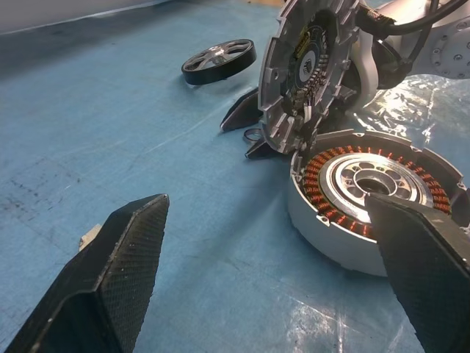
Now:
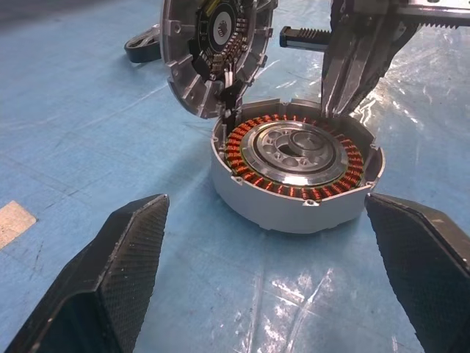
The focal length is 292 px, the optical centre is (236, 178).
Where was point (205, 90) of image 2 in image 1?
[288, 126]
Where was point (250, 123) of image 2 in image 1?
[324, 155]
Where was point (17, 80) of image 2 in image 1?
[85, 102]
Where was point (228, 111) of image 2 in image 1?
[305, 144]
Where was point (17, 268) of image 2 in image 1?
hidden
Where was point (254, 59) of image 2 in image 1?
[330, 92]
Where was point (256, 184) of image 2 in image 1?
[339, 220]
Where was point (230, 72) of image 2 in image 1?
[309, 106]
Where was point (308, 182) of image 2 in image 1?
hidden
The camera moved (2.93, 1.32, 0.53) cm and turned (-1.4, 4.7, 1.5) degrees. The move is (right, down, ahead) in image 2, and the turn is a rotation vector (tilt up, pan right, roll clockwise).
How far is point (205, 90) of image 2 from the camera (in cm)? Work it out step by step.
Match in image 1: (288, 126)
Lens distortion: small
Corrected for the turn = (288, 126) rotated by (1.4, -4.7, -1.5) degrees = (262, 118)
Disparity in x = 262 - 205 = 57 px
Pixels from centre = 262 - 236 = 26 px
Depth = (focal length * move right - pixels from centre * move ahead) / disparity = (292 * 2.93 - 26 * 0.53) / 57 = (855.56 - 13.78) / 57 = 841.78 / 57 = 14.8 cm
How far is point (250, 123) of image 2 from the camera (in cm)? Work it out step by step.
Match in image 1: (324, 155)
Lens distortion: small
Corrected for the turn = (324, 155) rotated by (1.4, -4.7, -1.5) degrees = (298, 146)
Disparity in x = 298 - 250 = 48 px
Pixels from centre = 298 - 236 = 62 px
Depth = (focal length * move right - pixels from centre * move ahead) / disparity = (292 * 2.93 - 62 * 0.53) / 48 = (855.56 - 32.86) / 48 = 822.7 / 48 = 17.1 cm
